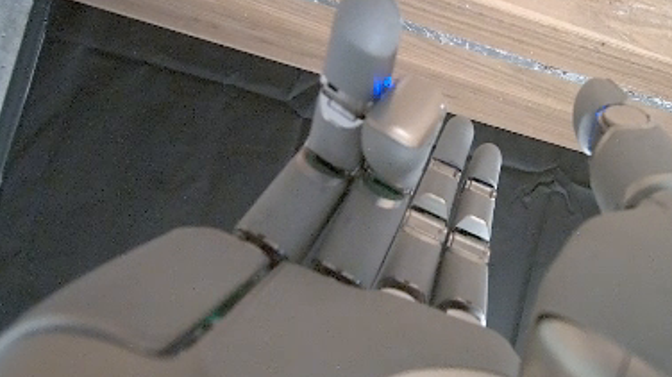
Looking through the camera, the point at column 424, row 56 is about 0.39 m away.
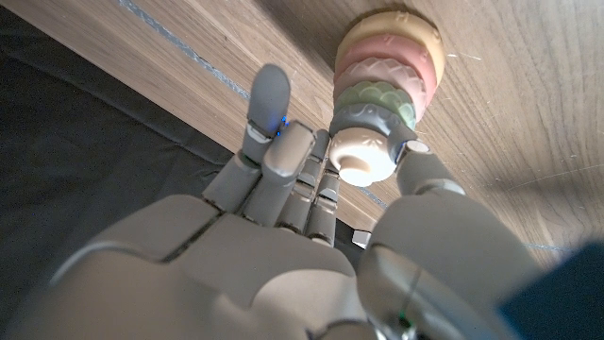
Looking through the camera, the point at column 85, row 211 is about 0.38 m away.
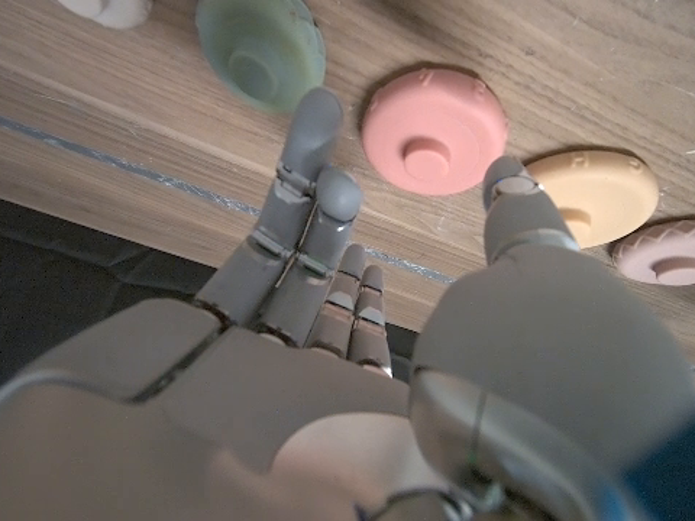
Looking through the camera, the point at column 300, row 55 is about 0.15 m away.
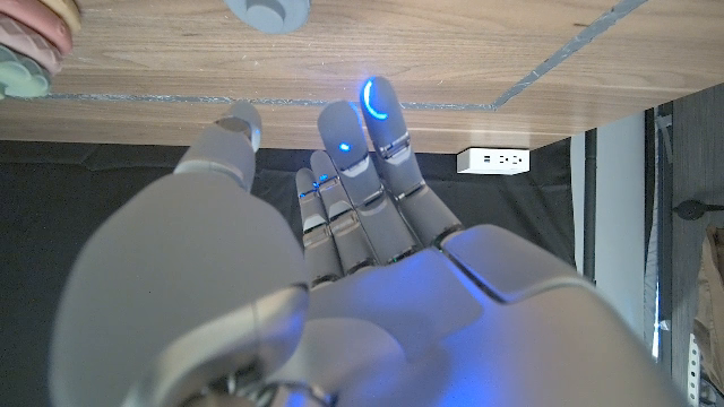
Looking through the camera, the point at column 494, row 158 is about 0.58 m away.
